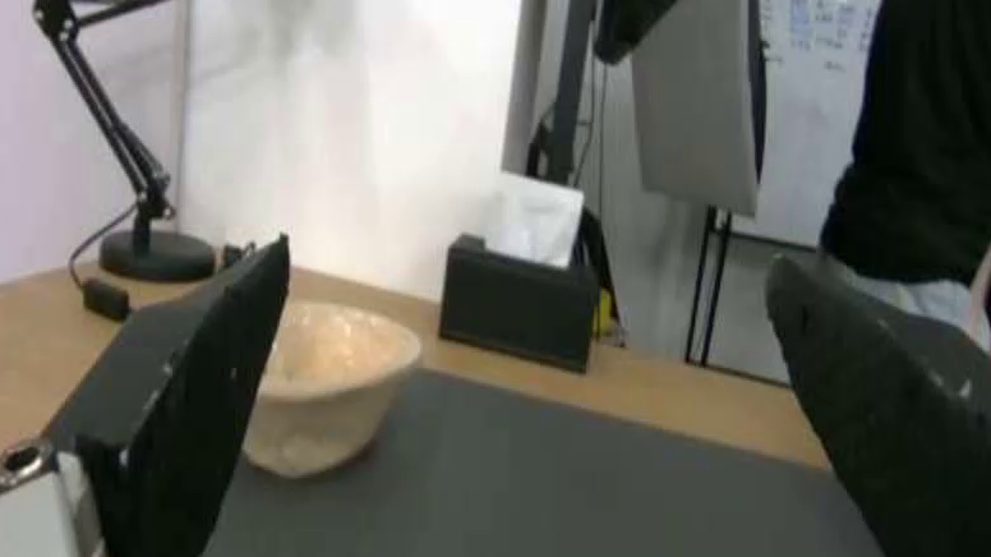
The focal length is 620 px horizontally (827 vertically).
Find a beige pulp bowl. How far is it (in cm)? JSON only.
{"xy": [314, 389], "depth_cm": 42.3}
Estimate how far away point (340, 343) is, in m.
0.580
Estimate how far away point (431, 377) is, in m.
0.698
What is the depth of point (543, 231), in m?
0.871
